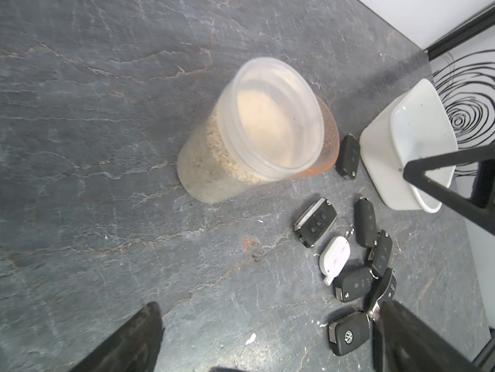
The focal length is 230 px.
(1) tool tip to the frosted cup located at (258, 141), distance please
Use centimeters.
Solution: 7.3
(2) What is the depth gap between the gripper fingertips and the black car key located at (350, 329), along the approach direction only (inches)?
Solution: 4.2
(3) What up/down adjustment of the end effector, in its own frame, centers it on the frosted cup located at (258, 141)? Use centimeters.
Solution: 5.1 up
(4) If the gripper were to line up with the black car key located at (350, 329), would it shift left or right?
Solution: right
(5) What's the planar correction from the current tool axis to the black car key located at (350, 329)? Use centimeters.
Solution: 9.4 right and 18.2 down
